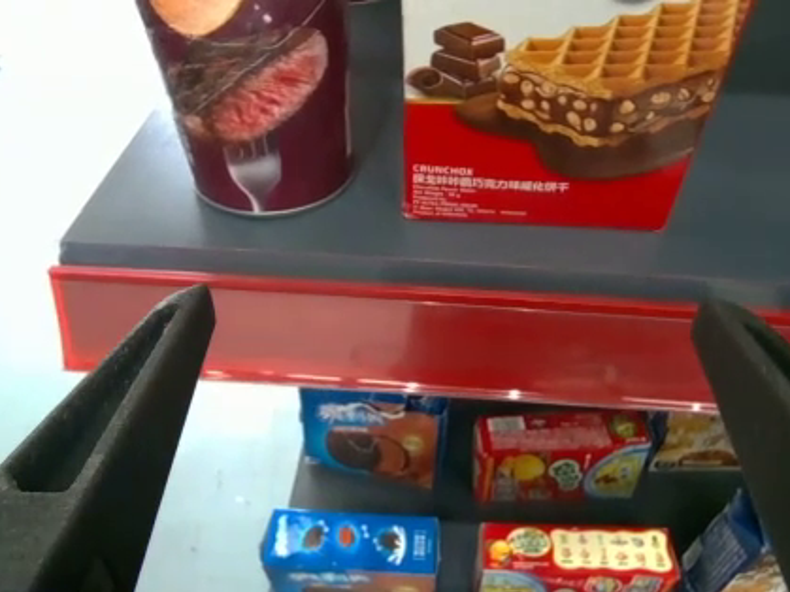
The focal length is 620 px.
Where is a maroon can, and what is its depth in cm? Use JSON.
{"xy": [249, 53], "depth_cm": 19.5}
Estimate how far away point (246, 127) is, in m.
0.212
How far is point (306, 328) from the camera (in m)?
0.223
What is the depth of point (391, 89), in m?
0.294
